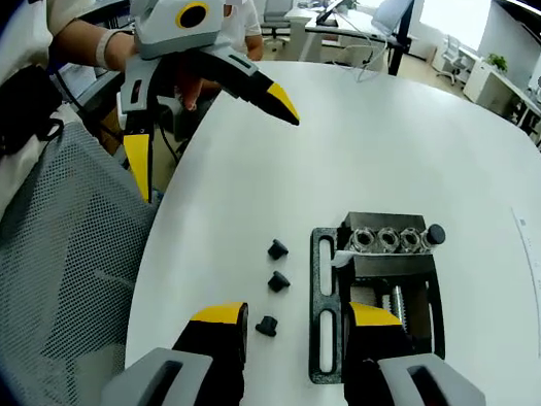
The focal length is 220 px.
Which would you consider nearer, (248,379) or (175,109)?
(248,379)

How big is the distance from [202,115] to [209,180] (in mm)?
683

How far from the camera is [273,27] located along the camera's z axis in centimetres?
302.3

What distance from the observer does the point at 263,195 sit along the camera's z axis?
25.1 centimetres

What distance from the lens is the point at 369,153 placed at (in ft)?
0.944

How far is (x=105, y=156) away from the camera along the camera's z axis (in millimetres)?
192

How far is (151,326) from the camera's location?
0.168 meters

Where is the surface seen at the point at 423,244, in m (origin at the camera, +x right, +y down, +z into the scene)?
(0.130, 0.037, 0.151)

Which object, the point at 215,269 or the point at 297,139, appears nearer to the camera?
the point at 215,269

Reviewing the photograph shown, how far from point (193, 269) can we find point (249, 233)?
2.76 inches

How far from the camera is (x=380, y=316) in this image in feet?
0.261

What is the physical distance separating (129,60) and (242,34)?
0.889 m

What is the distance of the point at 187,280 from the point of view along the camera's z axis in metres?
0.196

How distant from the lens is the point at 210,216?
23.8cm

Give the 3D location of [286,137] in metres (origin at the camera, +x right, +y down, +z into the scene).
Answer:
(0.023, -0.096, 0.310)

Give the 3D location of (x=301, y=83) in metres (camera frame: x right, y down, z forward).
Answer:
(0.063, -0.261, 0.423)

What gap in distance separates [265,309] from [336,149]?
22.8cm

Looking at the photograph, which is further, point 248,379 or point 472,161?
point 472,161

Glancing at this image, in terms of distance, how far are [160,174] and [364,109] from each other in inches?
50.35

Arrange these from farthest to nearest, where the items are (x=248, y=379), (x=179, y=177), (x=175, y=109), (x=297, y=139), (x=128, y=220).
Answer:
(x=175, y=109) → (x=297, y=139) → (x=179, y=177) → (x=128, y=220) → (x=248, y=379)

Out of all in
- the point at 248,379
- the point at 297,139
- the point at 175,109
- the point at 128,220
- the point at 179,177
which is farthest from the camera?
the point at 175,109

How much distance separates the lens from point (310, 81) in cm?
43.0

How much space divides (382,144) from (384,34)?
469 mm
